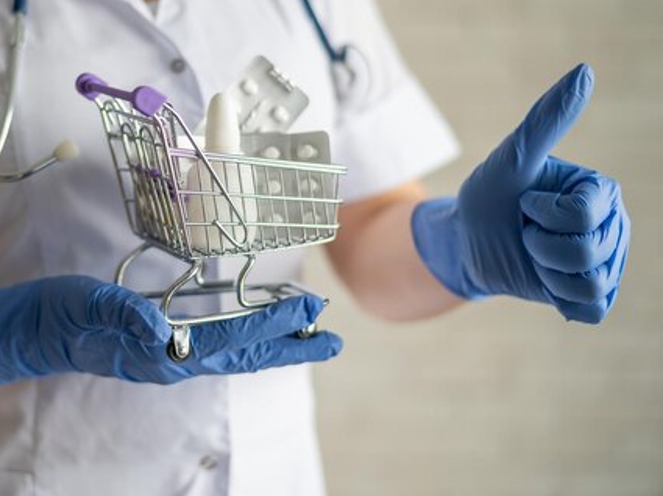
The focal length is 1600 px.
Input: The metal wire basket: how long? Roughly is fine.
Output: 15cm.
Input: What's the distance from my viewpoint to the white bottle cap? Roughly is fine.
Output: 71cm.
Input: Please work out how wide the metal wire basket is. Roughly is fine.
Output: 8cm.
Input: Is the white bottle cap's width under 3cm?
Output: Yes.
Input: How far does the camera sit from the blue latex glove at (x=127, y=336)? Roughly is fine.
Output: 72cm.
